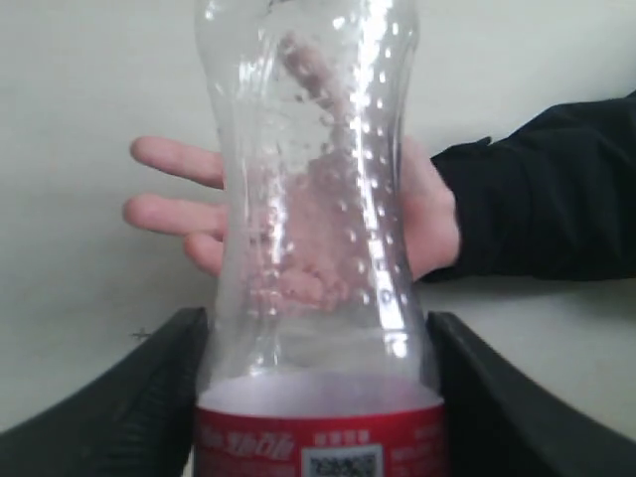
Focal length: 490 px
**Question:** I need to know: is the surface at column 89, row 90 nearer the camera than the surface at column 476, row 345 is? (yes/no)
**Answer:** No

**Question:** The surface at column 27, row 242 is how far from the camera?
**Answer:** 0.282 m

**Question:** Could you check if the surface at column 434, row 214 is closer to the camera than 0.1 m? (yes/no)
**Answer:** No

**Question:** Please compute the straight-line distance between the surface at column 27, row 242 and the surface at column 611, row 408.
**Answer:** 0.422 m

